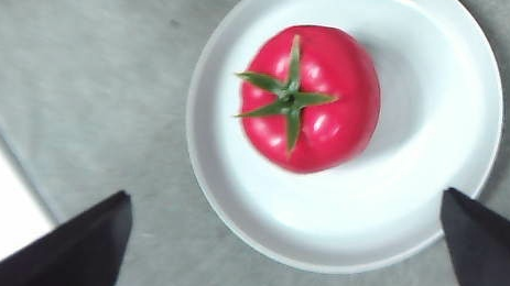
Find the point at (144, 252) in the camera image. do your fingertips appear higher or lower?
Higher
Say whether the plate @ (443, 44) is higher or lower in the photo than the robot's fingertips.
Higher
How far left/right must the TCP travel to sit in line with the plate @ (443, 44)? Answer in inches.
Right 3.6 inches
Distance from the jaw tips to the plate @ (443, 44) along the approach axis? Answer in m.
Around 0.176 meters
